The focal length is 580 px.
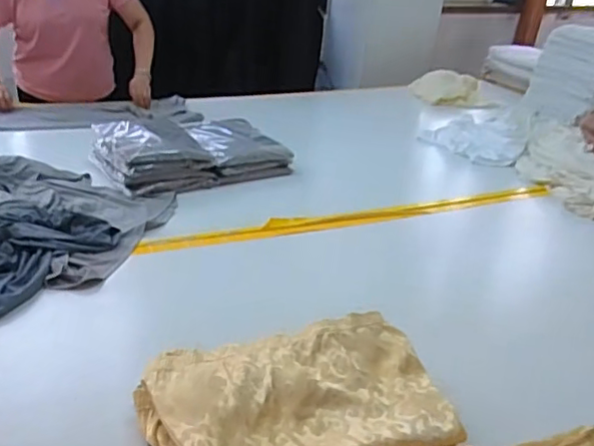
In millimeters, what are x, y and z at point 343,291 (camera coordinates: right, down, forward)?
(112, 177, 1467)

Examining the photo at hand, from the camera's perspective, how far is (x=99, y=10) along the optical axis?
7.197ft

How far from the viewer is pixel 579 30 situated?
255.0 centimetres

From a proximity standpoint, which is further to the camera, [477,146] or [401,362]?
[477,146]

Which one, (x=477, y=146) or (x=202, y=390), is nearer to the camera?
(x=202, y=390)

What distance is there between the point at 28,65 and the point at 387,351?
1.925m

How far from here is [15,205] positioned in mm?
1316

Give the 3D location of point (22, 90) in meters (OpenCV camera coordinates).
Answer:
(-1.058, -0.498, 2.245)

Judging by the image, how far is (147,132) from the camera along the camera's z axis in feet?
5.398

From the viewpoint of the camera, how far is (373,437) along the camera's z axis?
720 mm

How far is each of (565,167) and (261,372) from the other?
1410 millimetres

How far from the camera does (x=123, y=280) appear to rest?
1.200 m

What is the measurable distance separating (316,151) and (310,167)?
78mm

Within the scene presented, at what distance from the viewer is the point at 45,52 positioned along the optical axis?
86.76 inches

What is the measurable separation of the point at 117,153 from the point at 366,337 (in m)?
0.979

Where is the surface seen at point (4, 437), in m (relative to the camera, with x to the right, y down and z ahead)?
(-0.416, 0.304, 0.768)

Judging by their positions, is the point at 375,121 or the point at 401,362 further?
the point at 375,121

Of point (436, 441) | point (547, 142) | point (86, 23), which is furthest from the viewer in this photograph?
point (86, 23)

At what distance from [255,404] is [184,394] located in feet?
0.319

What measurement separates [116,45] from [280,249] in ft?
4.369

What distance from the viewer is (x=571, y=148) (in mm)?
1895

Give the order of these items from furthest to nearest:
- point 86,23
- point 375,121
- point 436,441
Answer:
point 375,121 → point 86,23 → point 436,441

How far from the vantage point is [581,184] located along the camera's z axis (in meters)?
1.778
